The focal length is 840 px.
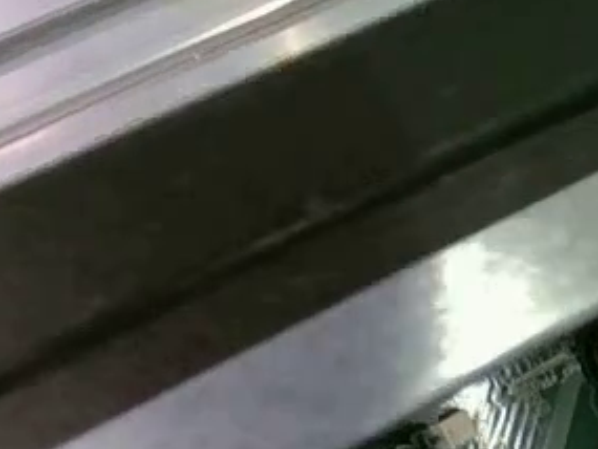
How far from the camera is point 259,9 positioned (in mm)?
237

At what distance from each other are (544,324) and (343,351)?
0.036 ft

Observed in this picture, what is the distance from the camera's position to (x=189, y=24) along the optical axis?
9.15 inches

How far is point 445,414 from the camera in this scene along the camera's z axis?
0.588 ft

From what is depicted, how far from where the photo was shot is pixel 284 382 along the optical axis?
0.040 metres

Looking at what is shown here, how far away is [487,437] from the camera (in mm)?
195

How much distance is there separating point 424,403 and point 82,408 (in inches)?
0.66

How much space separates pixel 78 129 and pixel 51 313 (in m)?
0.192

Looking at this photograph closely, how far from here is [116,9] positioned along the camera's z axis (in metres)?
0.230

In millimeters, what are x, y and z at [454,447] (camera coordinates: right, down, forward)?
(34, 48, 177)

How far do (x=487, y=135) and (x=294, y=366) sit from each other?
0.61 inches

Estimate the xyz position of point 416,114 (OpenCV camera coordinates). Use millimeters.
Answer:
(6, -5, 43)

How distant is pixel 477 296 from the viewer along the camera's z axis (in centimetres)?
4.3

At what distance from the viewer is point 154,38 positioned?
0.230 metres

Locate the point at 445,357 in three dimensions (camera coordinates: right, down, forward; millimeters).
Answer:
(7, 7, 42)

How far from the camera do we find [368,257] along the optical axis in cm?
4.2
